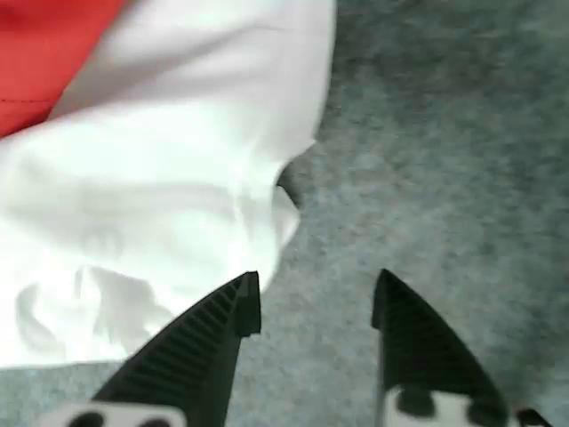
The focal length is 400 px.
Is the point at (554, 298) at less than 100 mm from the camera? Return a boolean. false
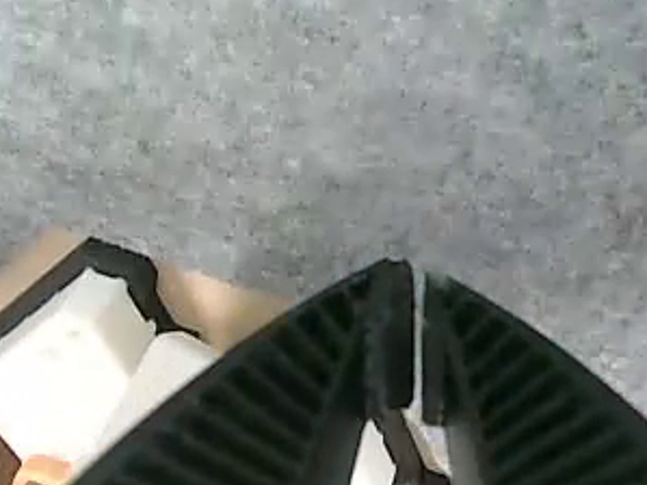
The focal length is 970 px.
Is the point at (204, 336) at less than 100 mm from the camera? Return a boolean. false
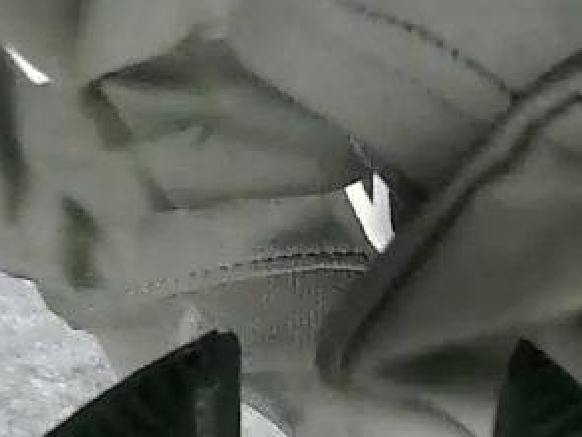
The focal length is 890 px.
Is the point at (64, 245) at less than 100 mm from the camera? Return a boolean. false
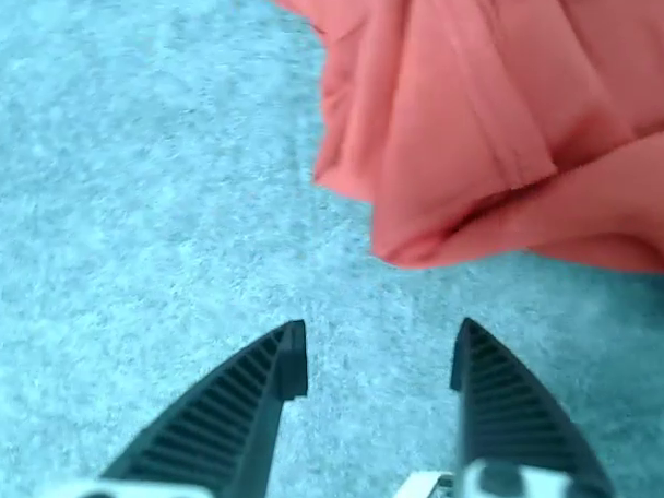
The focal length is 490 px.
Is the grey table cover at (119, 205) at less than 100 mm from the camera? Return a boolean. false
